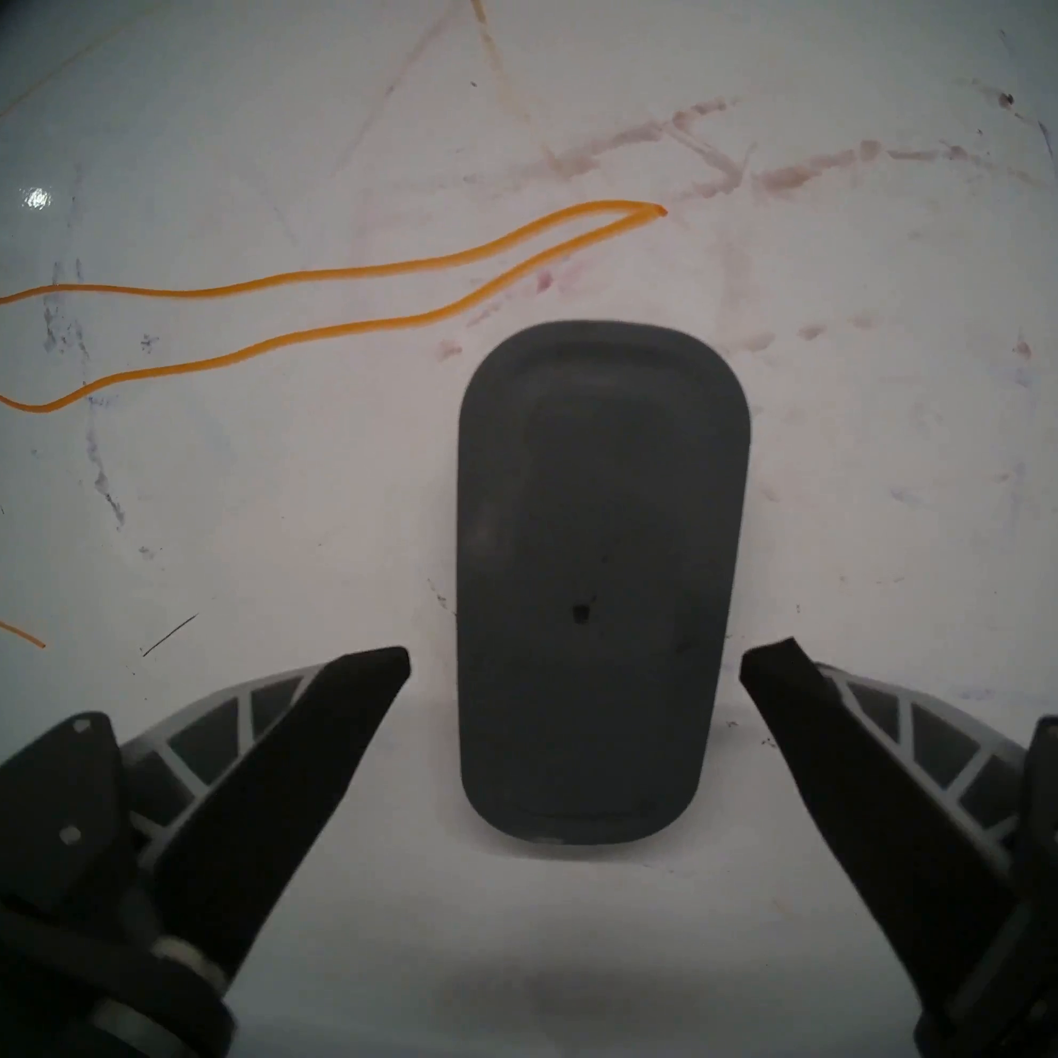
Does the dark grey oblong eraser @ (599,583) stretch wider than 98 mm? True or false?
False.
